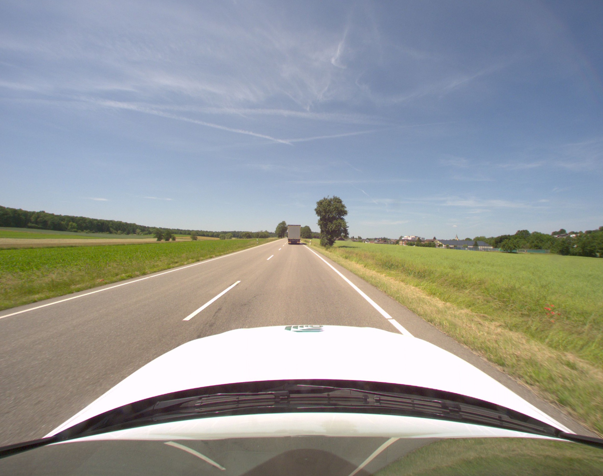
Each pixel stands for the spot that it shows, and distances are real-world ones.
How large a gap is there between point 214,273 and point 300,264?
4.91 m

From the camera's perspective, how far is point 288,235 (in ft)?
153

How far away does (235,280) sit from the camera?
854 centimetres

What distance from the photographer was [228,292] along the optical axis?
259 inches

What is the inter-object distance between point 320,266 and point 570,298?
8.77m

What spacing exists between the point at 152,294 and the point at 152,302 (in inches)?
39.4

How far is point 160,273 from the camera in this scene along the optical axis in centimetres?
1046

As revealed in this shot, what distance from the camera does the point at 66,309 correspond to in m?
5.29

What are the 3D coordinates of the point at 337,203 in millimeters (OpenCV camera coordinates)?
(6692, -6454, 43914)

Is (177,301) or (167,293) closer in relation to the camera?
(177,301)

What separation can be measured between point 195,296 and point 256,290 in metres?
1.63

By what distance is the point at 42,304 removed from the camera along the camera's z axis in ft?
18.9

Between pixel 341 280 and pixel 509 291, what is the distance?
5723mm

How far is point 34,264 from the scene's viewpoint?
66.6 ft

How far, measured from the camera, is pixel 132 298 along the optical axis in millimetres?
6196

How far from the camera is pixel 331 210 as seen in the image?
42060 mm

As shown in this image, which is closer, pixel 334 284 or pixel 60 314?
pixel 60 314

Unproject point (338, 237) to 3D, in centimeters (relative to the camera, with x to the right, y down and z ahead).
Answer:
(753, -13, 4785)

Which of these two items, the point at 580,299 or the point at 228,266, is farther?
the point at 228,266

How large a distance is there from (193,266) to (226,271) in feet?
10.8

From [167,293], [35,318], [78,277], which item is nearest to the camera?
[35,318]

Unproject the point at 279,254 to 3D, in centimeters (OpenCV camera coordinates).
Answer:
(-193, 144, 2105)

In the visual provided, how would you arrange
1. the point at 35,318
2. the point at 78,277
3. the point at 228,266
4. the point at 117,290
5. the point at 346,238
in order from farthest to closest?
1. the point at 346,238
2. the point at 228,266
3. the point at 78,277
4. the point at 117,290
5. the point at 35,318
